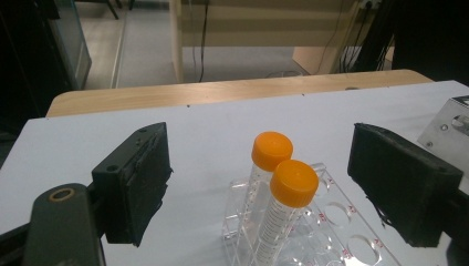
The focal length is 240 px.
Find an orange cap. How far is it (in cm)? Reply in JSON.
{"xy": [272, 149], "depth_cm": 12.3}
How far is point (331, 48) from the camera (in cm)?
168.1
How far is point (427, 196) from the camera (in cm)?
6.9
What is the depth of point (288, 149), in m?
0.124
